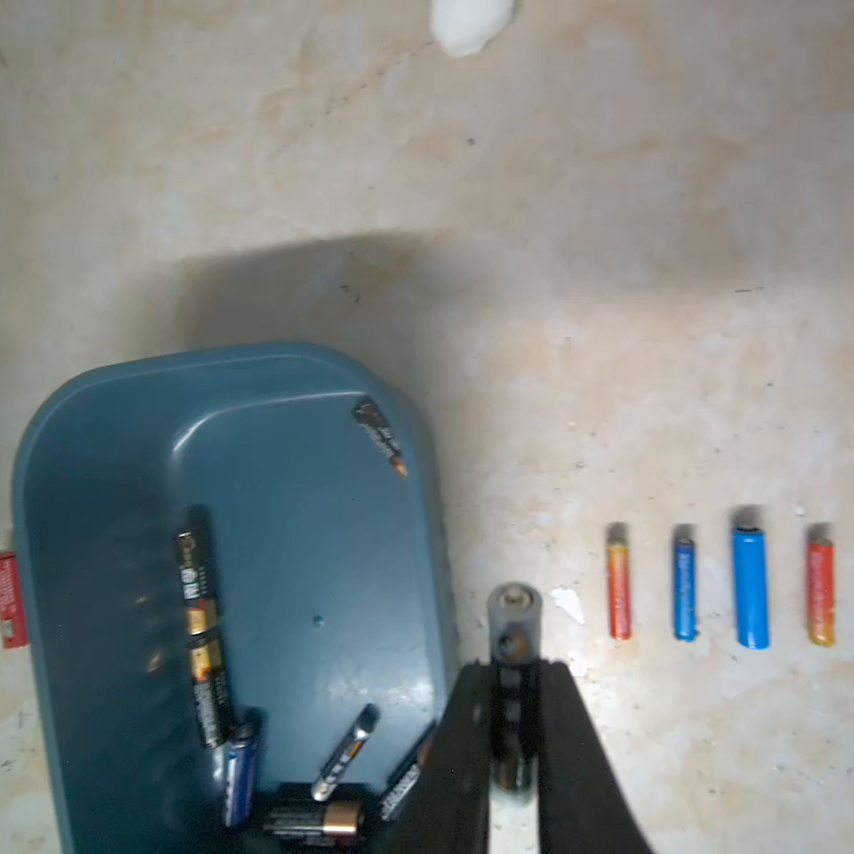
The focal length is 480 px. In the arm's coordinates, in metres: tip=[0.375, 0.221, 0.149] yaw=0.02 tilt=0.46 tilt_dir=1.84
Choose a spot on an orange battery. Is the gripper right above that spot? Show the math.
Orange battery: at (619, 584)
Going straight down, the gripper lands at: (494, 693)
Error right in the picture ≈ 0.043 m
Error up in the picture ≈ -0.021 m (as if seen from straight overhead; perspective puts the point's pixel above the landing spot)
Picture right, in the arm's axes = (cos(yaw), sin(yaw)) = (cos(0.02), sin(0.02)) = (1.000, 0.020)
Picture up, in the arm's axes = (-sin(yaw), cos(yaw)) = (-0.020, 1.000)
Move = error right * picture right + error up * picture up = 0.043 * (1.000, 0.020) + (-0.021) * (-0.020, 1.000) = (0.043, -0.020) m
Goal = tip + move = (0.375, 0.221) + (0.043, -0.020) = (0.418, 0.201) m
Length of the move = sqrt(0.043^2 + (-0.020)^2) = 0.047 m
Lined up (within 0.02 m)? 0.047 >= 0.02, so no
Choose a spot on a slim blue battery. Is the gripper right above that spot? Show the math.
Slim blue battery: at (684, 588)
Going straight down, the gripper lands at: (494, 693)
Error right in the picture ≈ 0.072 m
Error up in the picture ≈ -0.021 m (as if seen from straight overhead; perspective puts the point's pixel above the landing spot)
Picture right, in the arm's axes = (cos(yaw), sin(yaw)) = (cos(0.02), sin(0.02)) = (1.000, 0.020)
Picture up, in the arm's axes = (-sin(yaw), cos(yaw)) = (-0.020, 1.000)
Move = error right * picture right + error up * picture up = 0.072 * (1.000, 0.020) + (-0.021) * (-0.020, 1.000) = (0.072, -0.020) m
Goal = tip + move = (0.375, 0.221) + (0.072, -0.020) = (0.447, 0.201) m
Length of the move = sqrt(0.072^2 + (-0.020)^2) = 0.075 m
Lined up (within 0.02 m)? 0.075 >= 0.02, so no
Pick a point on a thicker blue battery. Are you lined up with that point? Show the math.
Thicker blue battery: at (751, 584)
Going straight down, the gripper lands at: (494, 693)
Error right in the picture ≈ 0.099 m
Error up in the picture ≈ -0.018 m (as if seen from straight overhead; perspective puts the point's pixel above the landing spot)
Picture right, in the arm's axes = (cos(yaw), sin(yaw)) = (cos(0.02), sin(0.02)) = (1.000, 0.020)
Picture up, in the arm's axes = (-sin(yaw), cos(yaw)) = (-0.020, 1.000)
Move = error right * picture right + error up * picture up = 0.099 * (1.000, 0.020) + (-0.018) * (-0.020, 1.000) = (0.099, -0.016) m
Goal = tip + move = (0.375, 0.221) + (0.099, -0.016) = (0.474, 0.205) m
Length of the move = sqrt(0.099^2 + (-0.016)^2) = 0.100 m
Lined up (within 0.02 m)? 0.100 >= 0.02, so no
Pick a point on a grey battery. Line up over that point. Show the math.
Grey battery: at (512, 605)
Going straight down, the gripper lands at: (494, 693)
Error right in the picture ≈ 0.004 m
Error up in the picture ≈ 0.019 m
Picture right, in the arm's axes = (cos(yaw), sin(yaw)) = (cos(0.02), sin(0.02)) = (1.000, 0.020)
Picture up, in the arm's axes = (-sin(yaw), cos(yaw)) = (-0.020, 1.000)
Move = error right * picture right + error up * picture up = 0.004 * (1.000, 0.020) + 0.019 * (-0.020, 1.000) = (0.004, 0.019) m
Goal = tip + move = (0.375, 0.221) + (0.004, 0.019) = (0.379, 0.240) m
Length of the move = sqrt(0.004^2 + 0.019^2) = 0.019 m
Lined up to begin with (within 0.02 m)? 0.019 < 0.02, so yes
